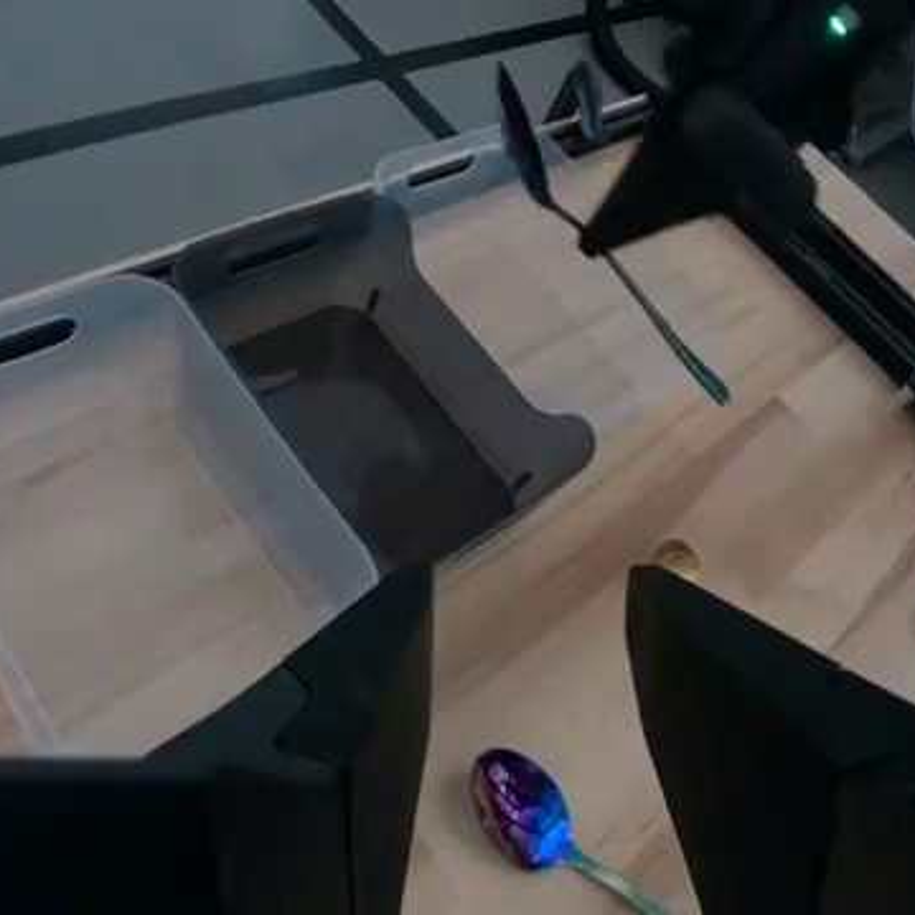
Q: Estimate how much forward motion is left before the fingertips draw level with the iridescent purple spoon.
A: Estimated 19.6 centimeters.
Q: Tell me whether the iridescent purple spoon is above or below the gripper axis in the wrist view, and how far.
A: That's 21.0 centimeters down, gripper frame.
